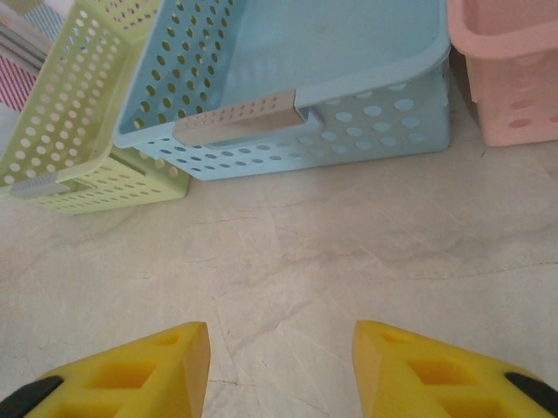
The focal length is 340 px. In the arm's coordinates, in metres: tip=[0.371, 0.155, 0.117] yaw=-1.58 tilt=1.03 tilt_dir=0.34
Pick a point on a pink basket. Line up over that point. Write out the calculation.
Pink basket: at (506, 38)
Where the gripper would land: (381, 361)
Offset right in the picture ≈ 0.077 m
Offset up in the picture ≈ 0.088 m
Picture right, in the arm's axes = (cos(yaw), sin(yaw)) = (cos(-1.58), sin(-1.58)) = (-0.009, -1.000)
Picture up, in the arm's axes = (-sin(yaw), cos(yaw)) = (1.000, -0.009)
Move = offset right * picture right + offset up * picture up = 0.077 * (-0.009, -1.000) + 0.088 * (1.000, -0.009) = (0.087, -0.078) m
Goal = tip + move = (0.371, 0.155) + (0.087, -0.078) = (0.458, 0.077) m
Distance to move = sqrt(0.087^2 + (-0.078)^2) = 0.117 m
Lined up already (within 0.02 m)? 0.117 >= 0.02, so no
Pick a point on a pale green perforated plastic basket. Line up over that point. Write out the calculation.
Pale green perforated plastic basket: at (61, 144)
Where the gripper would land: (381, 361)
Offset right in the picture ≈ -0.326 m
Offset up in the picture ≈ 0.241 m
Picture right, in the arm's axes = (cos(yaw), sin(yaw)) = (cos(-1.58), sin(-1.58)) = (-0.009, -1.000)
Picture up, in the arm's axes = (-sin(yaw), cos(yaw)) = (1.000, -0.009)
Move = offset right * picture right + offset up * picture up = -0.326 * (-0.009, -1.000) + 0.241 * (1.000, -0.009) = (0.244, 0.324) m
Goal = tip + move = (0.371, 0.155) + (0.244, 0.324) = (0.615, 0.479) m
Distance to move = sqrt(0.244^2 + 0.324^2) = 0.406 m
Lined up already (within 0.02 m)? 0.406 >= 0.02, so no
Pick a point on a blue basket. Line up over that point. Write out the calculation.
Blue basket: at (359, 108)
Where the gripper would land: (381, 361)
Offset right in the picture ≈ 0.022 m (as if seen from straight overhead; perspective puts the point's pixel left of the landing spot)
Offset up in the picture ≈ 0.105 m
Picture right, in the arm's axes = (cos(yaw), sin(yaw)) = (cos(-1.58), sin(-1.58)) = (-0.009, -1.000)
Picture up, in the arm's axes = (-sin(yaw), cos(yaw)) = (1.000, -0.009)
Move = offset right * picture right + offset up * picture up = 0.022 * (-0.009, -1.000) + 0.105 * (1.000, -0.009) = (0.105, -0.023) m
Goal = tip + move = (0.371, 0.155) + (0.105, -0.023) = (0.476, 0.132) m
Distance to move = sqrt(0.105^2 + (-0.023)^2) = 0.107 m
Lined up already (within 0.02 m)? 0.107 >= 0.02, so no
